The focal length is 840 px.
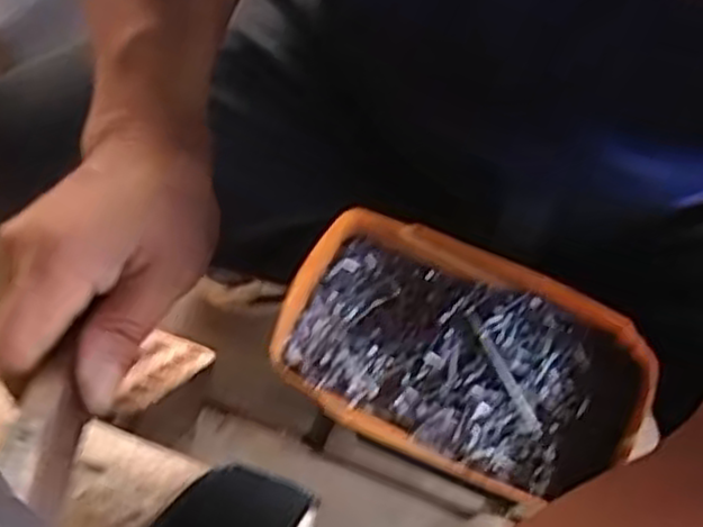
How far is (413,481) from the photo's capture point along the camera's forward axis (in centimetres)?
88.0

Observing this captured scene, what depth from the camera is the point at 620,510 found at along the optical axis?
275 mm

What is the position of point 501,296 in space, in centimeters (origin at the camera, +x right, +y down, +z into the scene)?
(9.1, 2.0, 51.5)

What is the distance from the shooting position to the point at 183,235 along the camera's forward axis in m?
0.348

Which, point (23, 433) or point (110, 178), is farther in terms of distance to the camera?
point (110, 178)

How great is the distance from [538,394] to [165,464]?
22.0cm

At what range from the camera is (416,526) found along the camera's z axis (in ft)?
2.922

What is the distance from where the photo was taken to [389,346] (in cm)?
51.9

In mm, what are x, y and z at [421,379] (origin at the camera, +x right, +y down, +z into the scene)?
(42, 70, 509)

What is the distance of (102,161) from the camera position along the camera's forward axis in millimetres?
359

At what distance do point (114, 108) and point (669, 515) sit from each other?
10.86 inches

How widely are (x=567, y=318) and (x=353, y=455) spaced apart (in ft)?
1.408

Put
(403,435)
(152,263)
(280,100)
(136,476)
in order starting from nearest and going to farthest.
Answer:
(152,263) < (136,476) < (403,435) < (280,100)

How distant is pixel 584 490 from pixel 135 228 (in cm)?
19.7

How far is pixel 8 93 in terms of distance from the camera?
542mm

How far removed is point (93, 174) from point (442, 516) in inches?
25.70

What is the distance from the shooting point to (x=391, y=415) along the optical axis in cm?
50.1

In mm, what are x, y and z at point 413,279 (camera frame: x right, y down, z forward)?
(39, 10, 534)

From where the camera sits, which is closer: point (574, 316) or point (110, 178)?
point (110, 178)

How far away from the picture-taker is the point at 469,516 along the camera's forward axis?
2.862 feet

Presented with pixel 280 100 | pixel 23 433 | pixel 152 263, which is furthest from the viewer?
pixel 280 100

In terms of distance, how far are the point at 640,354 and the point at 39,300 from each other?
332 millimetres

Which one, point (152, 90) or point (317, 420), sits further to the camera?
point (317, 420)
